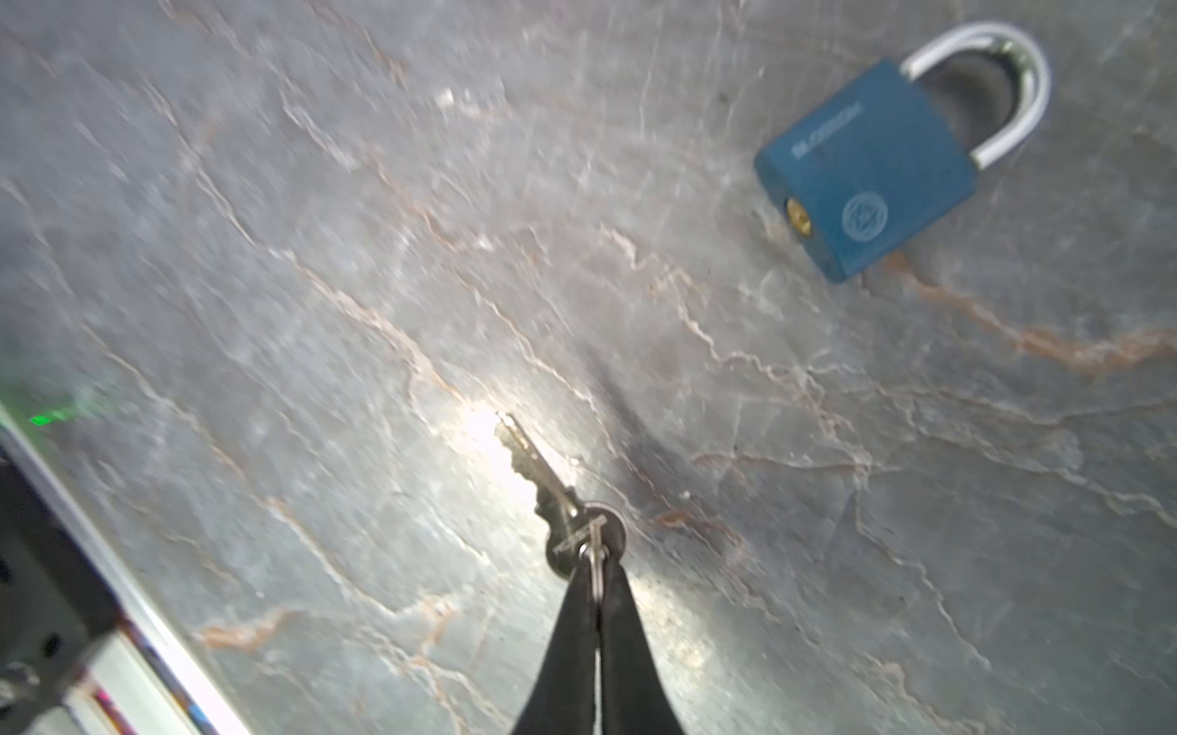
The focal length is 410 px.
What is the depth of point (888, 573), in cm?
11.2
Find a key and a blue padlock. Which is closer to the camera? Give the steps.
Key: at (533, 468), depth: about 12.4 cm
Blue padlock: at (868, 169), depth: about 9.8 cm
Comparison: 9.8 < 12.4
Closer: blue padlock
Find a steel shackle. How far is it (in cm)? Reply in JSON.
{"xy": [987, 37], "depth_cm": 10.1}
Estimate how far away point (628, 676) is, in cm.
6.3
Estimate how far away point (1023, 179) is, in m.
0.10
